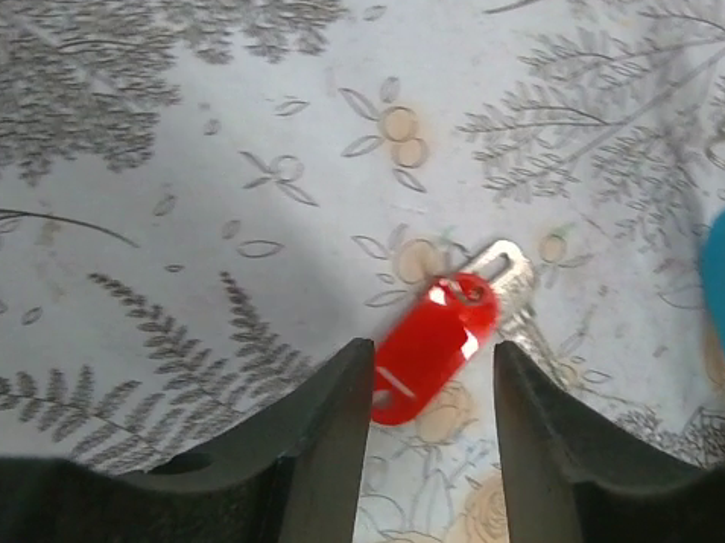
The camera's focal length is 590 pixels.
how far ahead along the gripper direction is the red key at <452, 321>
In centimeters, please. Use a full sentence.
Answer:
In the pointing direction, the distance still to close between the jaws and the red key at <452, 321> is 1.2cm.
